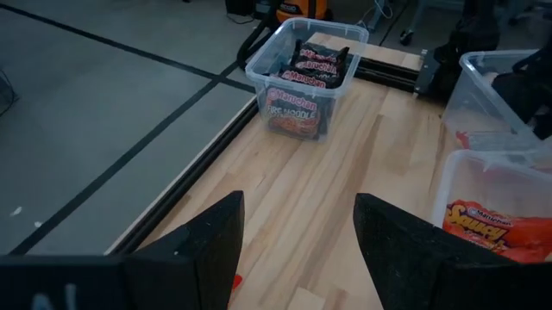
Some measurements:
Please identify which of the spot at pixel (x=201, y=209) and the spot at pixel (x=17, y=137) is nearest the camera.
the spot at pixel (x=201, y=209)

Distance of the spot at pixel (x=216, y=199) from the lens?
about 50.3 cm

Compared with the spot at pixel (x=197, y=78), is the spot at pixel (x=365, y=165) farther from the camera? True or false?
false

